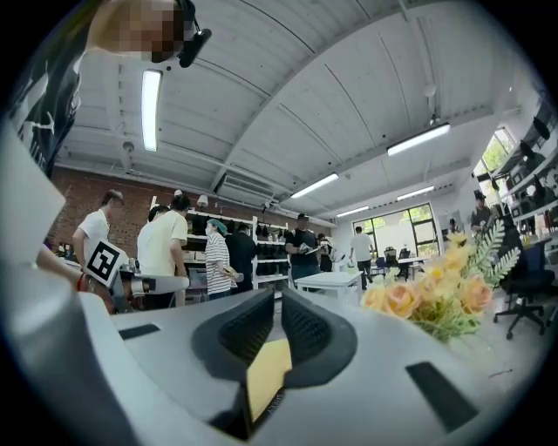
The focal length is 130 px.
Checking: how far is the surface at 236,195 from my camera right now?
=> 3.3 m
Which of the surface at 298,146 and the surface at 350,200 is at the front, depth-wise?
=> the surface at 298,146
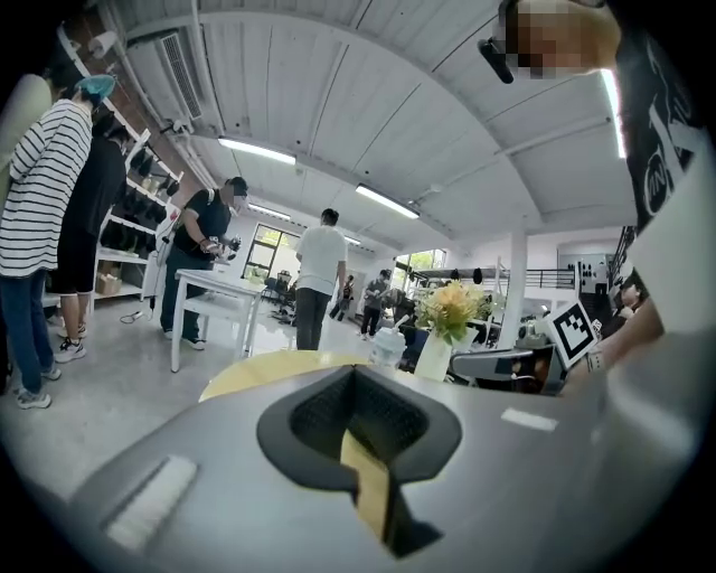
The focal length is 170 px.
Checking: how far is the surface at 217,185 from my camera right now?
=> 3.3 m
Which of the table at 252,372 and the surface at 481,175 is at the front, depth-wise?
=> the table at 252,372
